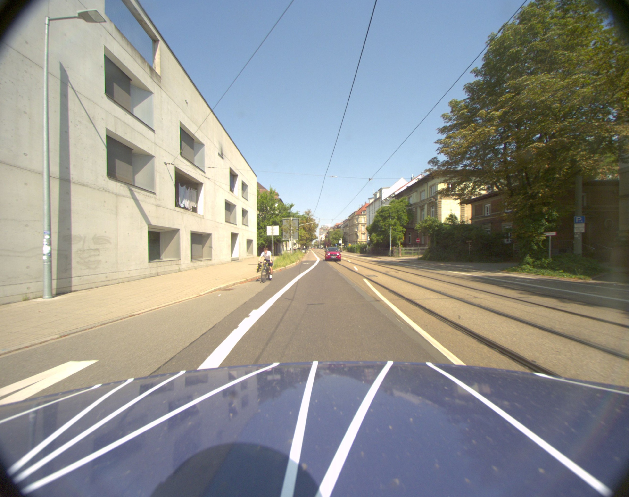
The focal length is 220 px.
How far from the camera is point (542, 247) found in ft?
43.6

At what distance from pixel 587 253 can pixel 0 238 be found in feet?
114

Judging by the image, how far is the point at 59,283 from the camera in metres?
7.24

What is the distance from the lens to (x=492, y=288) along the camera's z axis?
8.23 m

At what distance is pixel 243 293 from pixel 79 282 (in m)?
5.55

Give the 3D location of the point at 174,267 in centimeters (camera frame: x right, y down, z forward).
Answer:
(-846, 100, 1321)

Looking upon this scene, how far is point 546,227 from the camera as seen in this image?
42.8 feet

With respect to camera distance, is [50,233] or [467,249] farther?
[467,249]

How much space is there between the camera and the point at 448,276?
11.8 metres

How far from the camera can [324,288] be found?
28.8 feet

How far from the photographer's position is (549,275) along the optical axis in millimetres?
12049

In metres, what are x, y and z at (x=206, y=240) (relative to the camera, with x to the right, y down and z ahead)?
(-8.77, -0.85, 17.79)

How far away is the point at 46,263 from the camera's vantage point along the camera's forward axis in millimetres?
6599

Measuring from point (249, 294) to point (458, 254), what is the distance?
2223cm

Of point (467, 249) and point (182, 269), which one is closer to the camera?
point (182, 269)

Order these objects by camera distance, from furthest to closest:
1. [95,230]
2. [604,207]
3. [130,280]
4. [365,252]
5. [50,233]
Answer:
1. [365,252]
2. [604,207]
3. [130,280]
4. [95,230]
5. [50,233]

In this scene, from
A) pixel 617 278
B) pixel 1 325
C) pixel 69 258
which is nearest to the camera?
pixel 1 325

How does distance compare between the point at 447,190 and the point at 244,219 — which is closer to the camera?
the point at 447,190

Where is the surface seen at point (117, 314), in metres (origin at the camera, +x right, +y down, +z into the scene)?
(-5.44, 1.74, 6.05)

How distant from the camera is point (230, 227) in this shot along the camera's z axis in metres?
22.2

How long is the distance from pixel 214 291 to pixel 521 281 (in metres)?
13.8

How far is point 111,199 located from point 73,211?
1.63 m

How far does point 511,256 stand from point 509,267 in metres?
5.48
